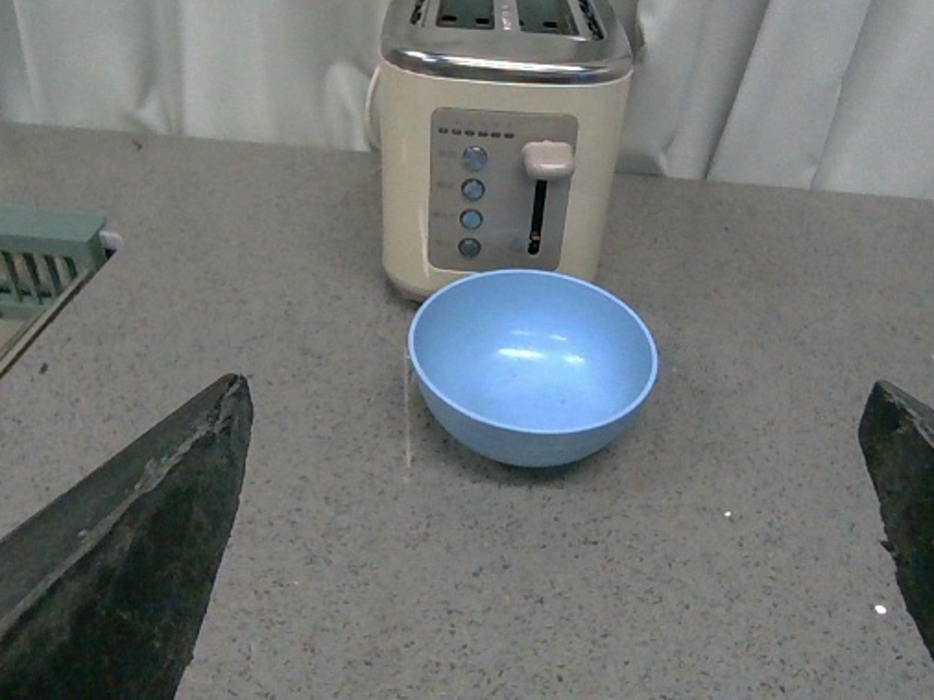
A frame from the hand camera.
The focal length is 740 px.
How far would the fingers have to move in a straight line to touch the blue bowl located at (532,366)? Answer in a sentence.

Distance is 36.2 cm.

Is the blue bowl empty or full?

Empty

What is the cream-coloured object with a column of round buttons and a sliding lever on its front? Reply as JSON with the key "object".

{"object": "toaster"}

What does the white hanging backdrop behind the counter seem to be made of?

Fabric

